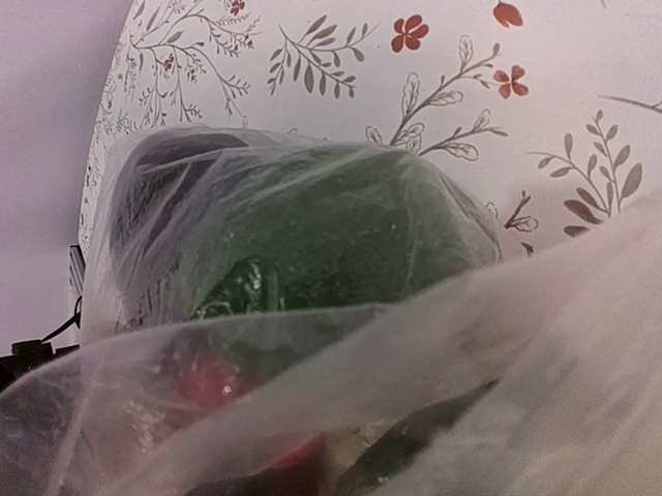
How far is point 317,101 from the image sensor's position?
14.7cm

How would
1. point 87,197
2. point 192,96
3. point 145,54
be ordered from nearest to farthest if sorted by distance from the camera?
1. point 192,96
2. point 145,54
3. point 87,197

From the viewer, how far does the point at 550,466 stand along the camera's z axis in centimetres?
6.7

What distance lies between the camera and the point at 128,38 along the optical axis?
304 millimetres

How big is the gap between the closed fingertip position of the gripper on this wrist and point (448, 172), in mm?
89

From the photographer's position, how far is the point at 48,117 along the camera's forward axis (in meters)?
0.354

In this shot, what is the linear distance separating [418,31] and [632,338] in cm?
12.6

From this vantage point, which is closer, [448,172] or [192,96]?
[448,172]

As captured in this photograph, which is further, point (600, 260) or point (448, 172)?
point (448, 172)

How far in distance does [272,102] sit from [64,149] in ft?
1.422

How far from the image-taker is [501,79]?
9.9 cm

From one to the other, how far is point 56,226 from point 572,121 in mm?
642

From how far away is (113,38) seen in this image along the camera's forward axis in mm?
353

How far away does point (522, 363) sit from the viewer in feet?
0.268

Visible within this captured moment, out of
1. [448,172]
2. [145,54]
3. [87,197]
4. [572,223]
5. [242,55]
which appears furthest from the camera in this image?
[87,197]

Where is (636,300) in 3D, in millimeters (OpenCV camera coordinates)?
(84, 15, 72)

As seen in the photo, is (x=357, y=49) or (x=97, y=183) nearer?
(x=357, y=49)

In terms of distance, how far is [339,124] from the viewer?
14.1 centimetres

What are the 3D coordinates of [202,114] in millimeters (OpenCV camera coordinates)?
(-83, -84, 204)

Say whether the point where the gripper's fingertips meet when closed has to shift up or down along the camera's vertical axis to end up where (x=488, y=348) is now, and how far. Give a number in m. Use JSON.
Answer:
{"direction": "up", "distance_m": 0.025}

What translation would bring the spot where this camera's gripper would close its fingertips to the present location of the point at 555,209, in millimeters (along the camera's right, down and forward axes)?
(67, -64, 0)

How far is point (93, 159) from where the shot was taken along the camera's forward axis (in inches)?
14.76

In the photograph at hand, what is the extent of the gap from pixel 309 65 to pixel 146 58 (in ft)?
0.726

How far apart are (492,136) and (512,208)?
0.95 inches

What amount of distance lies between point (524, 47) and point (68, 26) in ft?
1.653

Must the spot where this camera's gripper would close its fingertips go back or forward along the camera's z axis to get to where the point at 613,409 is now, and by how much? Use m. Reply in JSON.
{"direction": "back", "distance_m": 0.026}

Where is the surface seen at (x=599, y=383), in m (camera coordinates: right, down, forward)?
(0.071, 0.037, 0.071)
